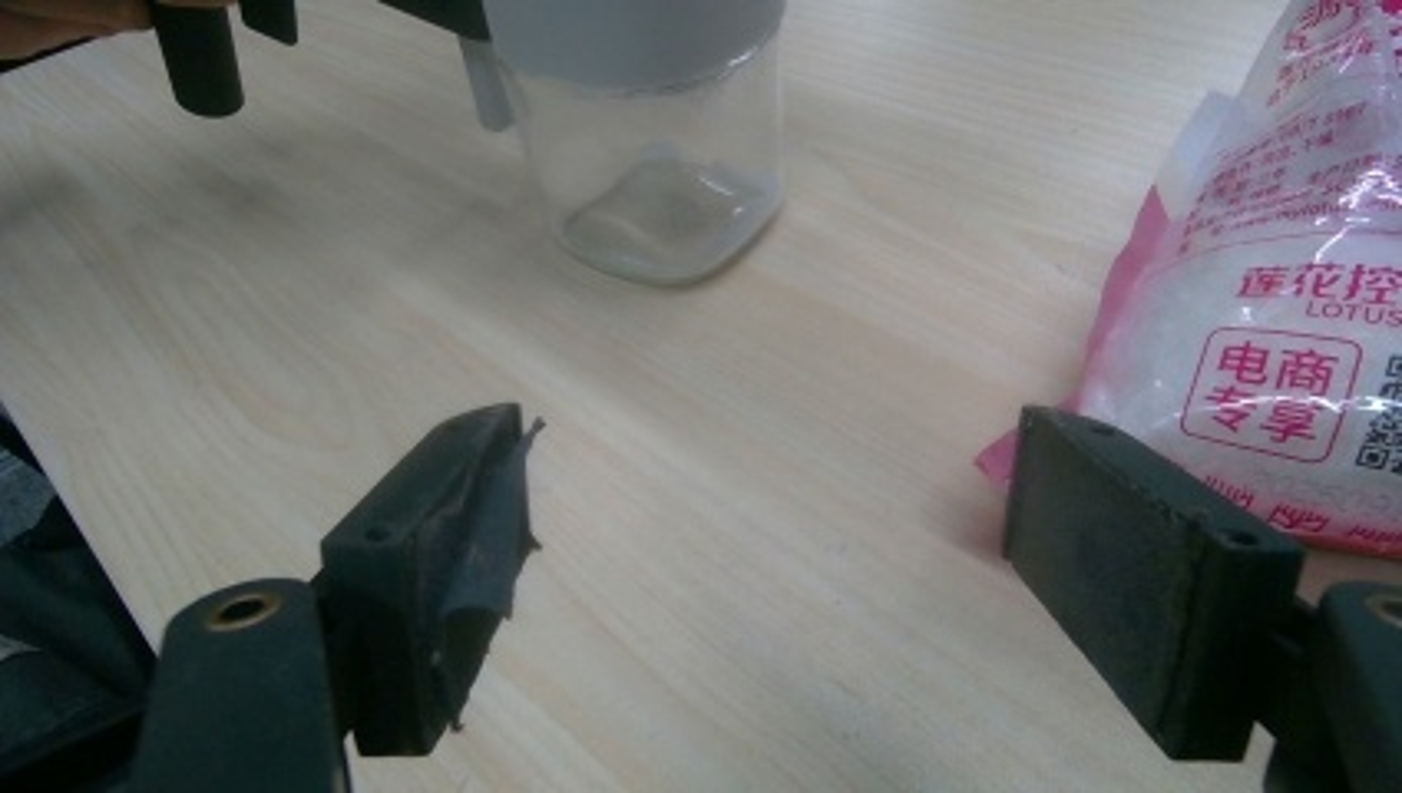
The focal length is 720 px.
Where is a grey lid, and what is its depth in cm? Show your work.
Pixel: (590, 41)
Edges: (494, 44), (758, 44)
Size in the image = 758 - 494 = 264 px
Physical size ≈ 7.7 cm
Depth = focal length × physical size / size in the image = 720 × 7.7 / 264 = 21.0 cm
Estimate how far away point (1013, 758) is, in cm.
13.8
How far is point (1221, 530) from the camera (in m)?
0.067
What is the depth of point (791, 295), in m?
0.229
